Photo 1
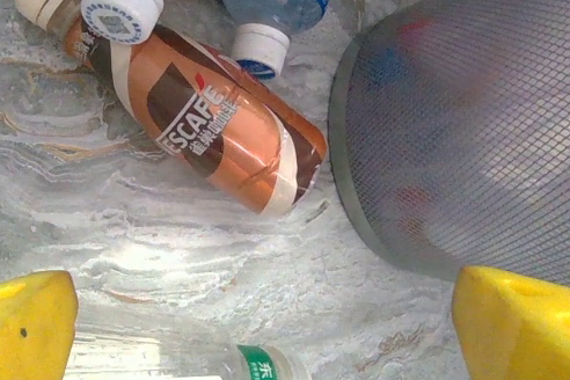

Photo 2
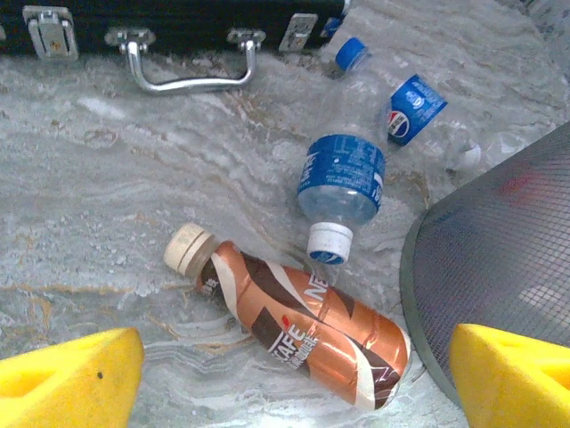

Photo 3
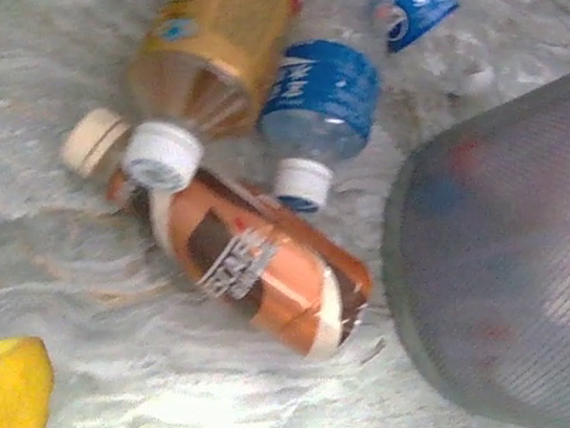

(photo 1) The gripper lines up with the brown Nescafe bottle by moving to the left.
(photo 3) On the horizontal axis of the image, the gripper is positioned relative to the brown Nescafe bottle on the right.
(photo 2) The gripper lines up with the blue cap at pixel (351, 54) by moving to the right.
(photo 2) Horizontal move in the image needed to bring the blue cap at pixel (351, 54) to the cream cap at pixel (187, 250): left.
